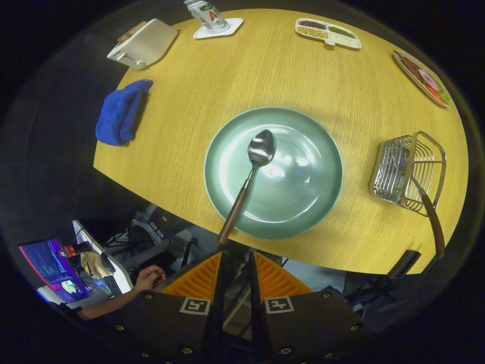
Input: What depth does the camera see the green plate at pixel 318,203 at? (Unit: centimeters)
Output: 22.8 cm
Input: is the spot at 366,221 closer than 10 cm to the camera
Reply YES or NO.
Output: NO
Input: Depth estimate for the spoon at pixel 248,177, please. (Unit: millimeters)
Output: 252 mm
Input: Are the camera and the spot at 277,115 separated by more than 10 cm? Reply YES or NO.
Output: YES
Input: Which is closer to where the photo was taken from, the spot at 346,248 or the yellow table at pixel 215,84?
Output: The spot at 346,248
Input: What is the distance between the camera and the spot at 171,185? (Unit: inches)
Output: 12.6 in
